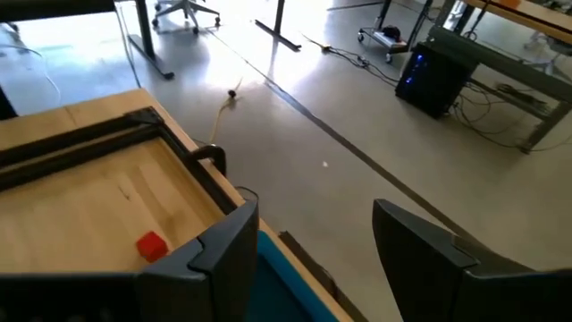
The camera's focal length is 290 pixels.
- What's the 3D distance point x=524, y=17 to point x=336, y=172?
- 1.89 metres
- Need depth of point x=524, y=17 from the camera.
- 2.18 metres
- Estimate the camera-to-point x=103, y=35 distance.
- 2.63 metres
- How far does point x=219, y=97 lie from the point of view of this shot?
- 2.27 metres
